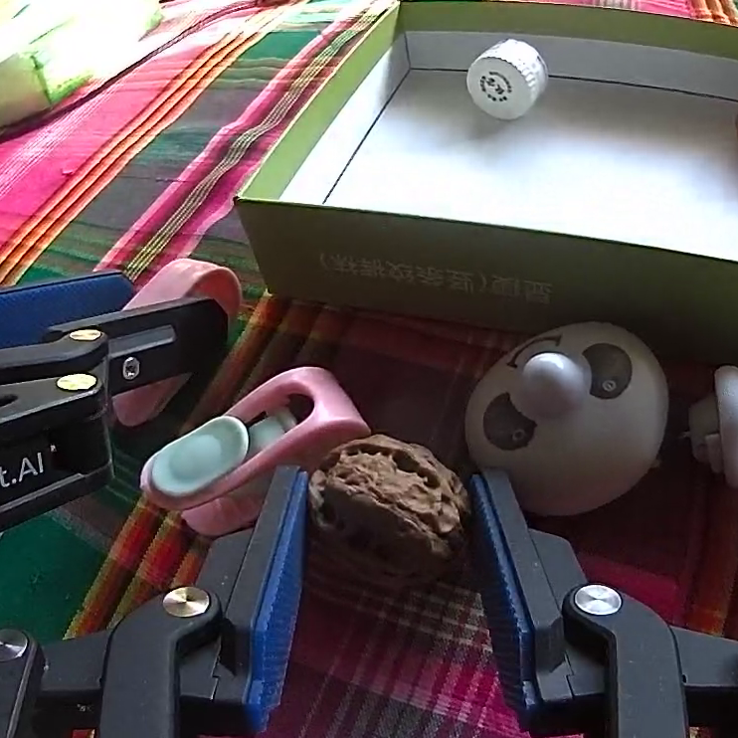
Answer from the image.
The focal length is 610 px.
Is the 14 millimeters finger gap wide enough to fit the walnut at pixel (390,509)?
No.
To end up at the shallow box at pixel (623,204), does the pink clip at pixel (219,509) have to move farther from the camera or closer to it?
Farther.
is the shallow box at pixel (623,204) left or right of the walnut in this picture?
Right.
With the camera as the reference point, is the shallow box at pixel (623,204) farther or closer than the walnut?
Farther.
